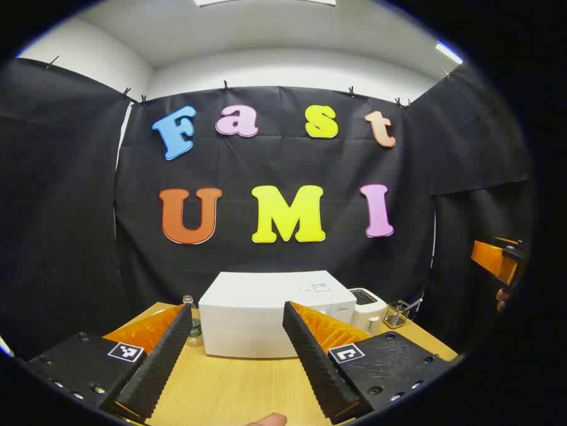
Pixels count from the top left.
Question: So how far away from us is the white box-shaped microwave oven located at 276,314 in this picture?
Answer: In this image, the depth of the white box-shaped microwave oven located at 276,314 is roughly 0.403 m.

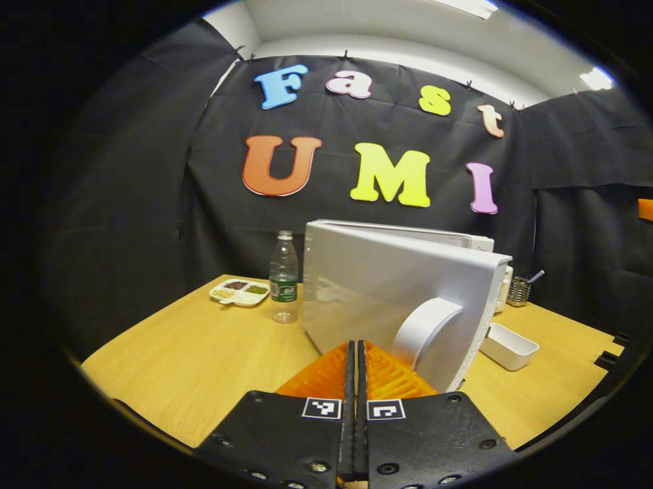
Question: So how far away from us is the utensil holder located at 518,288 in this picture?
Answer: In this image, the depth of the utensil holder located at 518,288 is roughly 0.481 m.

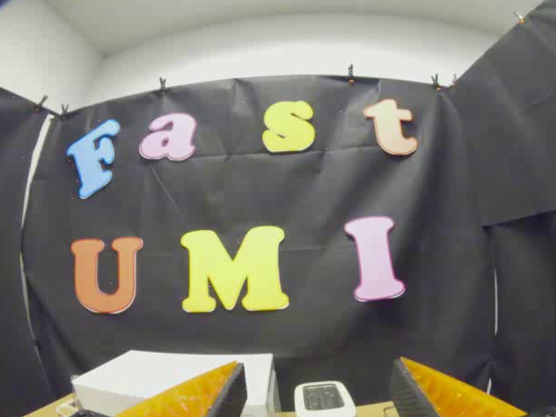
Question: So how far away from us is the spot at pixel 350,364 in this picture?
Answer: In this image, the depth of the spot at pixel 350,364 is roughly 0.800 m.

